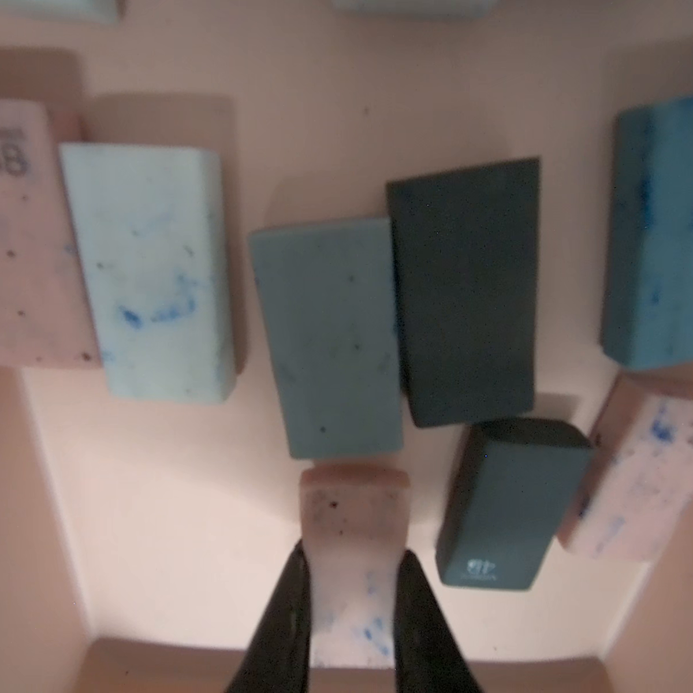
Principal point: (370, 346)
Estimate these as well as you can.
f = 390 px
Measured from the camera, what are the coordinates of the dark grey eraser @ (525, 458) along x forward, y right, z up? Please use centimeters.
[8.8, 3.8, -2.4]
